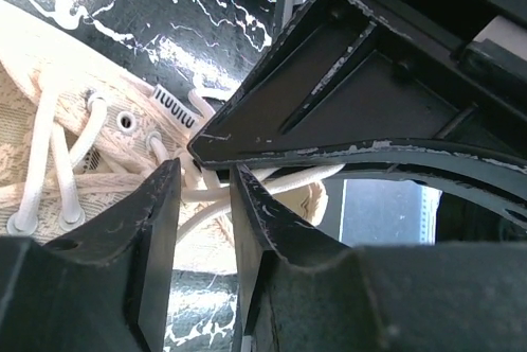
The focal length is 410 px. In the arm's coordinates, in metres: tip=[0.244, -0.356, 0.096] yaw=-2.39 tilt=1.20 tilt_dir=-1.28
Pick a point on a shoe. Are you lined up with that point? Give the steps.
Shoe: at (6, 129)
Spot straight below the gripper: (199, 171)
Offset right in the picture ≈ -0.051 m
Offset up in the picture ≈ 0.013 m
Picture right, in the arm's axes = (cos(yaw), sin(yaw)) = (cos(-2.39), sin(-2.39)) = (-0.731, -0.683)
Picture up, in the arm's axes = (-sin(yaw), cos(yaw)) = (0.683, -0.731)
Move = offset right * picture right + offset up * picture up = -0.051 * (-0.731, -0.683) + 0.013 * (0.683, -0.731) = (0.046, 0.025) m
New position = tip + move = (0.244, -0.356) + (0.046, 0.025) = (0.290, -0.331) m
Distance to move = sqrt(0.046^2 + 0.025^2) = 0.052 m
Lined up (within 0.02 m)? 0.052 >= 0.02, so no
